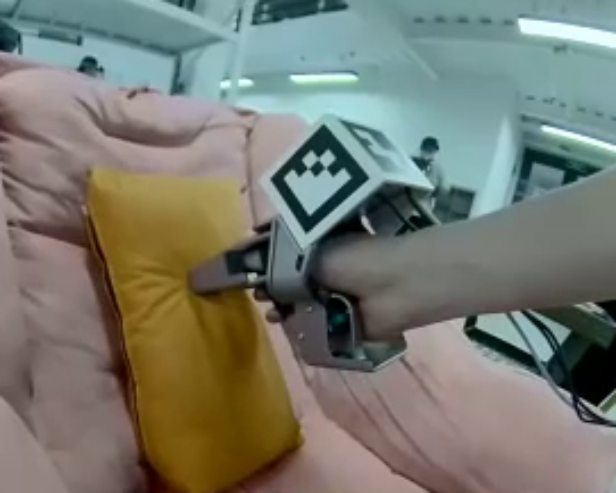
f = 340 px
Q: 90cm: is point [235, 137] farther than that from the camera?
A: No.
Q: Point [137, 21] further away than the cushion at [192, 344]?
A: Yes.
Q: Give me the depth of point [153, 273]. Measure in cm. Answer in a sentence.
A: Seen from the camera, point [153, 273] lies at a depth of 28.8cm.
